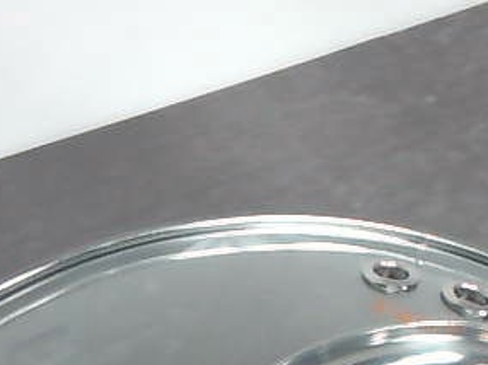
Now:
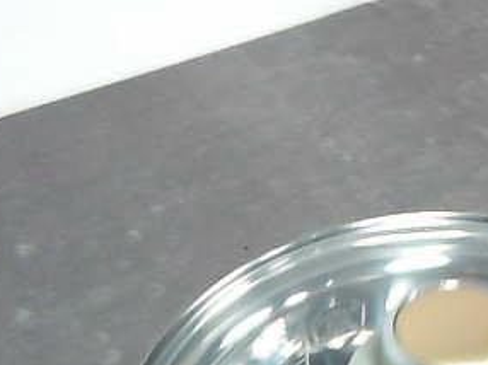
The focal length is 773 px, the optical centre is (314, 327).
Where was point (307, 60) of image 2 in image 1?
[320, 98]
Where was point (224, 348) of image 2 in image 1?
out of view
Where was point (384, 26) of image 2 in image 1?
[397, 63]
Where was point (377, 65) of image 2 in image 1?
[389, 106]
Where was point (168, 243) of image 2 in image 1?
hidden
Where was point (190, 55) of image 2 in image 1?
[205, 90]
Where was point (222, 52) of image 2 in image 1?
[237, 87]
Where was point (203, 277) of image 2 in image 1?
hidden
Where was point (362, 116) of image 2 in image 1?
[373, 161]
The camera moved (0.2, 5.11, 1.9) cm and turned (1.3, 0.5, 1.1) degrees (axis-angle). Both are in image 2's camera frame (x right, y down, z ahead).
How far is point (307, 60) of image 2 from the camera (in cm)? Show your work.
Match in image 1: (320, 98)
Lens distortion: small
Without the rotation = (320, 98) rotated by (-1.3, -0.5, -1.1) degrees = (309, 117)
Disparity in y = 117 - 60 = 57 px
Pixels from centre = 117 - 327 = -210 px
Depth = (focal length * move down - pixels from centre * move ahead) / disparity = (773 * 5.11 - (-210) * 1.9) / 57 = (3950.03 - (-399)) / 57 = 4349.03 / 57 = 76.3 cm
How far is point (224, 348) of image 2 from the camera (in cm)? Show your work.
Match in image 1: out of view, so can't triangulate
Depth ~ 32.2 cm
